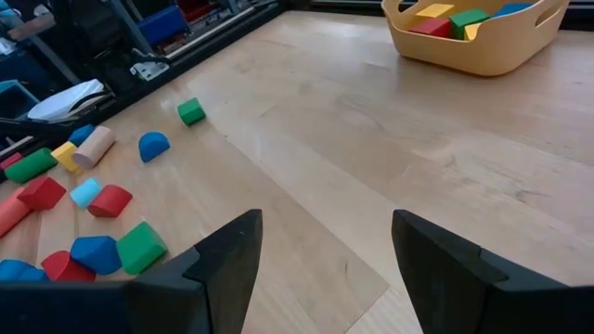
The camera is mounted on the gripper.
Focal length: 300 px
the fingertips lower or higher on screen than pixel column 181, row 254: Higher.
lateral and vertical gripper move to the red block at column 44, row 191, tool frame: Left by 33 centimetres and down by 10 centimetres.
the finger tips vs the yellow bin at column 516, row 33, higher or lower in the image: Lower.
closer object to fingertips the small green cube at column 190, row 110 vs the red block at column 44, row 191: The small green cube.
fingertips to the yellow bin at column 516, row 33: Right by 16 centimetres, up by 7 centimetres and forward by 17 centimetres.
